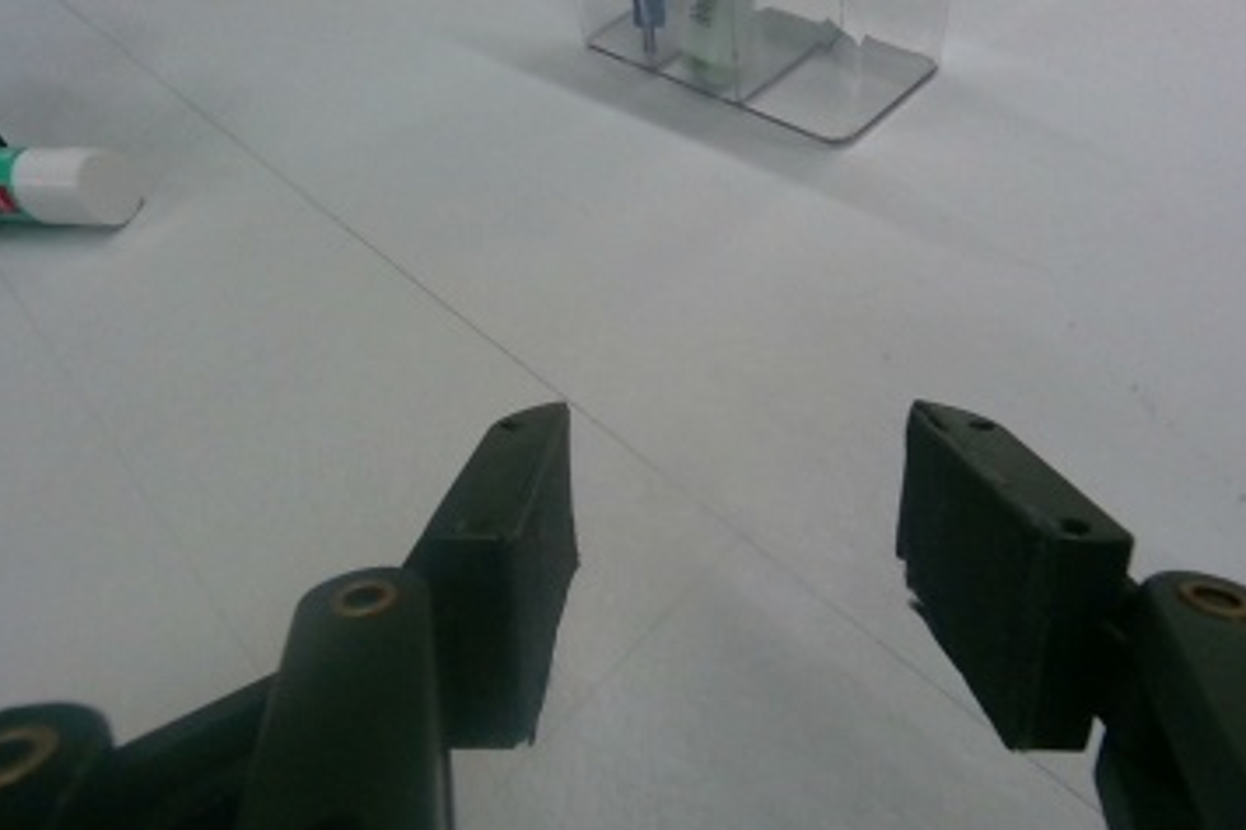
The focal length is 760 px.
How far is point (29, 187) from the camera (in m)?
0.26
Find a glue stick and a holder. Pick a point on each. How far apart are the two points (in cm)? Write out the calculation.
Glue stick: at (36, 187), depth ≈ 26.0 cm
Holder: at (771, 54), depth ≈ 23.7 cm
Difference across the image ≈ 25.3 cm
Depth difference = 26.0 - 23.7 = 2.3 cm
Distance = √(difference across the image² + depth difference²) = √(25.3² + 2.3²) = 25.4 cm
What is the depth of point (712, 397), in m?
0.19
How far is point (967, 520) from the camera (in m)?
0.09
